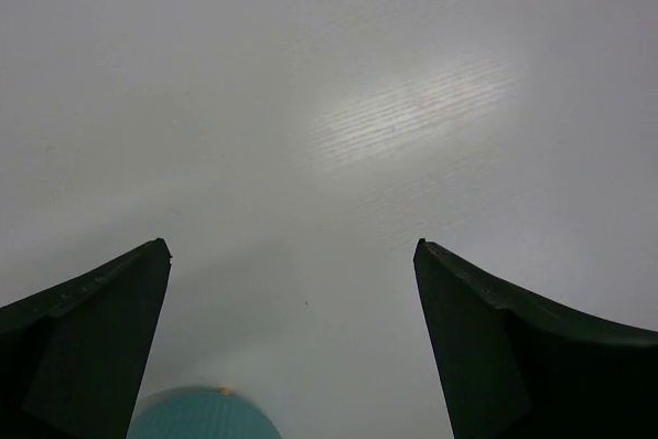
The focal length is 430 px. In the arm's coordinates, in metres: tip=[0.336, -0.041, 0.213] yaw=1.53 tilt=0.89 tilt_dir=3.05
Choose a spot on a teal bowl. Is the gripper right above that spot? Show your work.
Teal bowl: pixel (193, 426)
Where the gripper would land: (283, 224)
Error right in the picture ~ -0.061 m
Error up in the picture ~ -0.131 m
Picture right, in the arm's axes = (cos(yaw), sin(yaw)) = (cos(1.53), sin(1.53)) = (0.041, 0.999)
Picture up, in the arm's axes = (-sin(yaw), cos(yaw)) = (-0.999, 0.041)
Move = error right * picture right + error up * picture up = -0.061 * (0.041, 0.999) + (-0.131) * (-0.999, 0.041) = (0.128, -0.066) m
New position = tip + move = (0.336, -0.041) + (0.128, -0.066) = (0.464, -0.107) m
Distance to move = sqrt(0.128**2 + (-0.066)**2) = 0.144 m
Lined up (within 0.02 m)? 0.144 >= 0.02, so no
